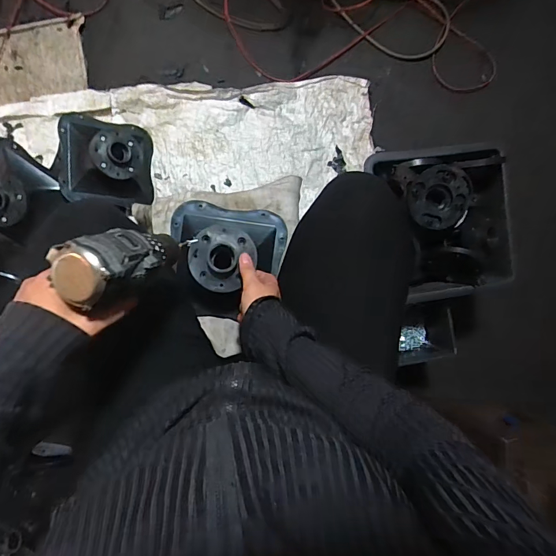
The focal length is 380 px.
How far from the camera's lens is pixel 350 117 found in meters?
0.897

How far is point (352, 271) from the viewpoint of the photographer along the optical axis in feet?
1.678

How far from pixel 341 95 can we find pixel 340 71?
0.187ft

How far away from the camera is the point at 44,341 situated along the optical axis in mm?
303

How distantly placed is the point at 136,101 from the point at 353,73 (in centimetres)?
50.2

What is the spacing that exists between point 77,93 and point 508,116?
3.879ft

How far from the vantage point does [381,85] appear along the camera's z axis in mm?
891

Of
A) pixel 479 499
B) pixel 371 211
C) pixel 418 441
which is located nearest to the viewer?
pixel 479 499

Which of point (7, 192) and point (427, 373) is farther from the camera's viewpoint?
point (427, 373)

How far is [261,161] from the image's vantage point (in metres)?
0.870

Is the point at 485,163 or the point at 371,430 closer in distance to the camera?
the point at 371,430

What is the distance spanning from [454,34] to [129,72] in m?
0.782

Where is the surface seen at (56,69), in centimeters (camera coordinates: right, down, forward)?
(-49.1, -46.2, 84.3)

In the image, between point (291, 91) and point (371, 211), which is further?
point (291, 91)

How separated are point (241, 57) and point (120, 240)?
72.4cm

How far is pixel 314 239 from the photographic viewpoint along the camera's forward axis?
1.755 feet

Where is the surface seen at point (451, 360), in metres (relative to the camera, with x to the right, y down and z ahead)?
(0.388, 0.184, 0.851)

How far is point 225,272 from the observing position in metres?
0.537

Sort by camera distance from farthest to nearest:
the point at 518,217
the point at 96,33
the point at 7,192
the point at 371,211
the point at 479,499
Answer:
the point at 518,217
the point at 96,33
the point at 7,192
the point at 371,211
the point at 479,499

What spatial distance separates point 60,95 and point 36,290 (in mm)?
699

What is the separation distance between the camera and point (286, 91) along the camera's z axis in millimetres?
879

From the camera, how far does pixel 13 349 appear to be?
11.48 inches

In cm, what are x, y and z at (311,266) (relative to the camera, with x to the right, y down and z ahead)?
(4.7, -1.7, 53.3)
